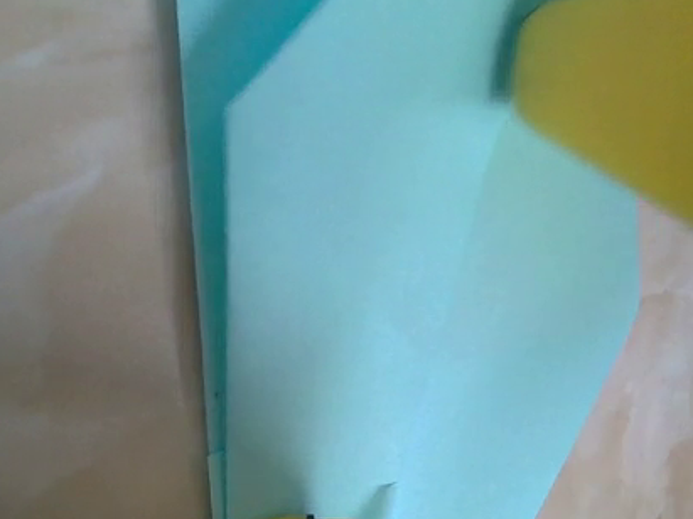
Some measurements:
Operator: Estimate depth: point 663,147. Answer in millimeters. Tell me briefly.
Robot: Around 80 millimetres.
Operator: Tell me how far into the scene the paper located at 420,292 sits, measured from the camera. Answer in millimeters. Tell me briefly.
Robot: About 99 millimetres.
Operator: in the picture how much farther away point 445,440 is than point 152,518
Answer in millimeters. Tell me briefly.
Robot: Close to 32 millimetres.
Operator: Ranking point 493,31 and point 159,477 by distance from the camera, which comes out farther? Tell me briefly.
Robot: I'd go with point 493,31.
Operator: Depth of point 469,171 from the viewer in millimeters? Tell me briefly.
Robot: Point 469,171 sits about 102 millimetres away.
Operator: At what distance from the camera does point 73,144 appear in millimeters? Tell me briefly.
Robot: I'd estimate 67 millimetres.
